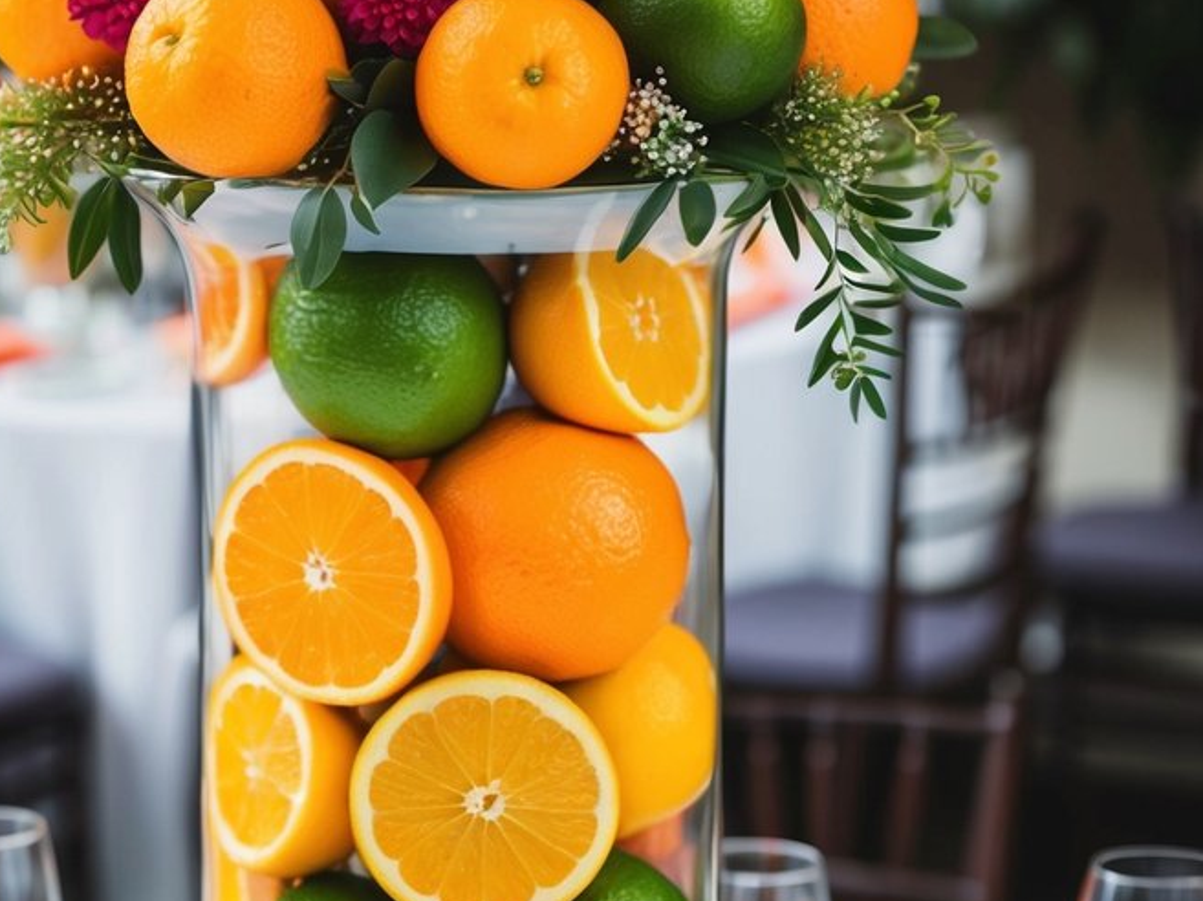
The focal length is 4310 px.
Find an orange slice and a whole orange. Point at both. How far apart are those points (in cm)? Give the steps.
Orange slice: at (482, 801), depth ≈ 136.5 cm
Whole orange: at (555, 544), depth ≈ 136.7 cm
Offset in the image plane ≈ 8.4 cm
Depth offset = 136.7 - 136.5 = 0.2 cm
Straight-line distance = sqrt(offset in the image plane^2 + depth offset^2) = sqrt(8.4^2 + 0.2^2) = 8.4 cm
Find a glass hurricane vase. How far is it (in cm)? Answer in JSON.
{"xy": [458, 890], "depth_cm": 136.9}
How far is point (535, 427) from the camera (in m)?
1.39
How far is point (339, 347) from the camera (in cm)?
136.9
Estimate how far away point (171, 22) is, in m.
1.35
